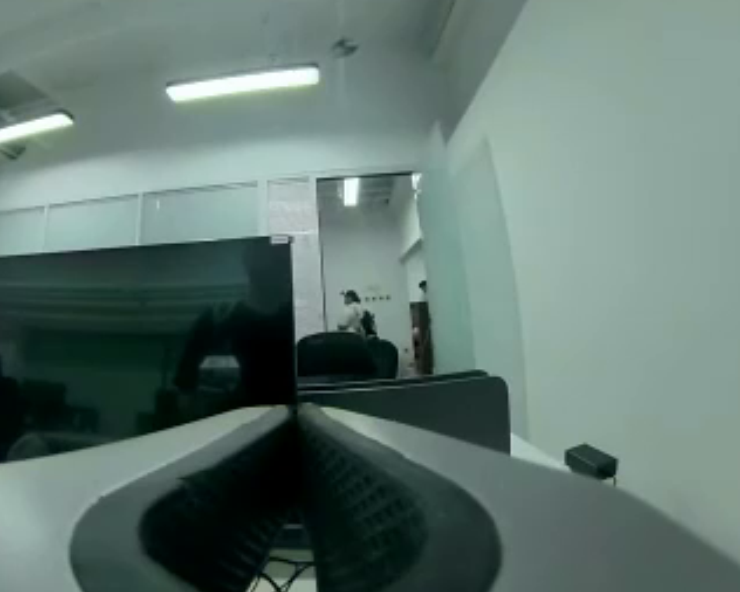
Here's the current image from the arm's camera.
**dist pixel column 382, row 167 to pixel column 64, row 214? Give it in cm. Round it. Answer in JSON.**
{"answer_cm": 354}

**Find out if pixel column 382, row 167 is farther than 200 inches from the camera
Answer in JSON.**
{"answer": false}

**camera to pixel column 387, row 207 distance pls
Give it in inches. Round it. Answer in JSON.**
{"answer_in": 142}

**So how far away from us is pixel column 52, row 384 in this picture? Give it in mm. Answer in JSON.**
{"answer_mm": 373}

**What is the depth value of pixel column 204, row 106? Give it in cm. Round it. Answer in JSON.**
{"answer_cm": 318}

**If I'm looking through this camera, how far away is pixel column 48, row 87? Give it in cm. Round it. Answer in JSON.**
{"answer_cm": 254}

